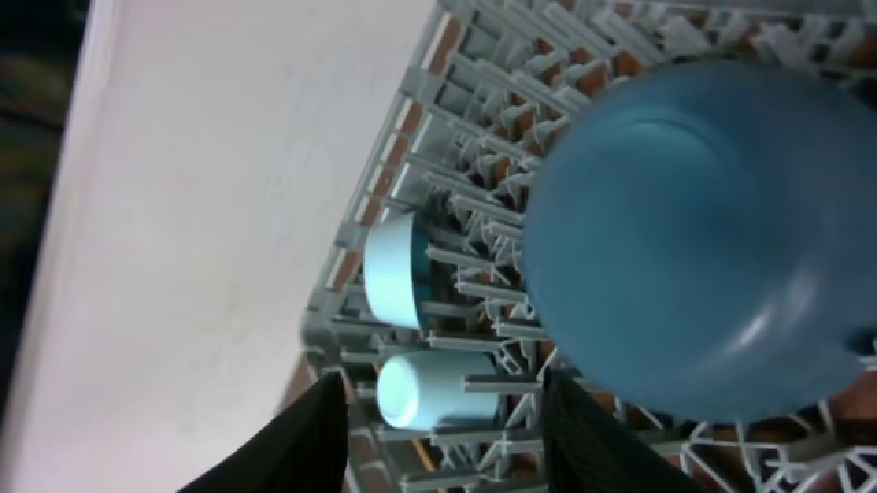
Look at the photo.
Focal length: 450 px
Could you tell me how far to the left or right the plate at (699, 234) is from the fingers? Report lengths in inches. Tell me briefly. Around 4.8 inches right.
Is the separation between the rack at (466, 123) and the tool tip below 8 inches? True or false? false
how far do I still have to push forward to be even with the plate at (699, 234)
Report lengths in inches. Tell me briefly. Around 4.7 inches to go.
